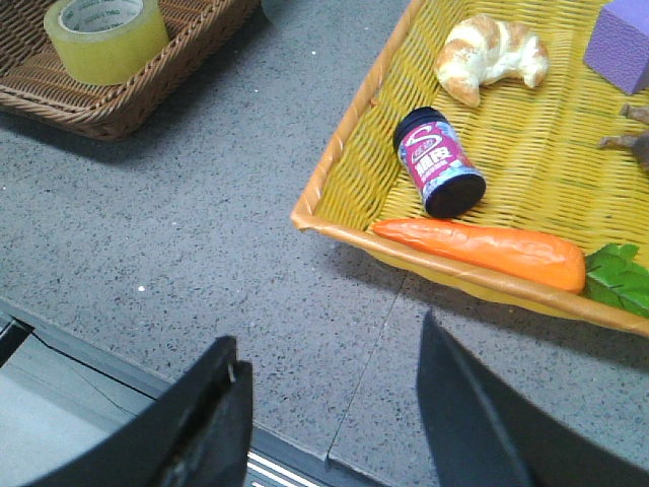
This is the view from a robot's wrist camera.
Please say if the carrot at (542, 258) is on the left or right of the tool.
Right
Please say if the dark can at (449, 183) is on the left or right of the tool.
Right
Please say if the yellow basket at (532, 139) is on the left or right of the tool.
Right
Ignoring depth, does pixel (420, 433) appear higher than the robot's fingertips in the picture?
No
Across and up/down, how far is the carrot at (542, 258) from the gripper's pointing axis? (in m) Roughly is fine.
Right 0.13 metres and down 0.06 metres
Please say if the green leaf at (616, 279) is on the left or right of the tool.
Right
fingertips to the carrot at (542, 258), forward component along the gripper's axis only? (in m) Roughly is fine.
Roughly 0.19 metres
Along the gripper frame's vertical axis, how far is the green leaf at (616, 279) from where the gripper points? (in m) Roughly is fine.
Down 0.06 metres
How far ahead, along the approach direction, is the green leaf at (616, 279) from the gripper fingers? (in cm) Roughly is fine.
Roughly 18 centimetres
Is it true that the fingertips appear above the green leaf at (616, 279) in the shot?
No
